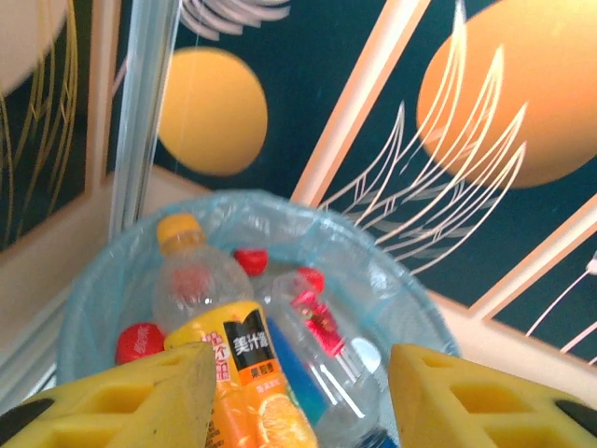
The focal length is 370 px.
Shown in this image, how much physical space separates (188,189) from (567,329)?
0.659 meters

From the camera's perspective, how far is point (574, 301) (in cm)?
56.8

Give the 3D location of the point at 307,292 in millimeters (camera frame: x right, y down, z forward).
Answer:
(8, 52, 292)

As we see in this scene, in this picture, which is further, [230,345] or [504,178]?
[504,178]

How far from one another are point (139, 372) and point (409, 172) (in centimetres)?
47.7

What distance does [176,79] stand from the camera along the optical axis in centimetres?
48.9

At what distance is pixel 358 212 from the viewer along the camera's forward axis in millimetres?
552

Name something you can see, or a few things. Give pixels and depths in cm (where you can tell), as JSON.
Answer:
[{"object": "clear pink-labelled bottle", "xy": [322, 329]}, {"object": "orange-labelled bottle", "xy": [244, 367], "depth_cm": 19.7}, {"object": "bin", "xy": [281, 202], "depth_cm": 32.3}]

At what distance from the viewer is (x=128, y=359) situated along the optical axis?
0.219m

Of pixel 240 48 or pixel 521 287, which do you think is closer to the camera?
pixel 240 48

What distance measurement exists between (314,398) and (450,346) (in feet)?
0.356

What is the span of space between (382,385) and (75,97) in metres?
0.412

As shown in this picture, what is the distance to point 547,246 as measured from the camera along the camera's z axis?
0.524 m

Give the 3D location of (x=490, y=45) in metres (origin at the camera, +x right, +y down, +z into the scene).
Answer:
(0.211, -0.198, 0.399)

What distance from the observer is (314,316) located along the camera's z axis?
0.900ft

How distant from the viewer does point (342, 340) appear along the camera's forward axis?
28.1 cm

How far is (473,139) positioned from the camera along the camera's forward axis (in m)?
0.459

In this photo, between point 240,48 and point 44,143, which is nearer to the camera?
point 44,143
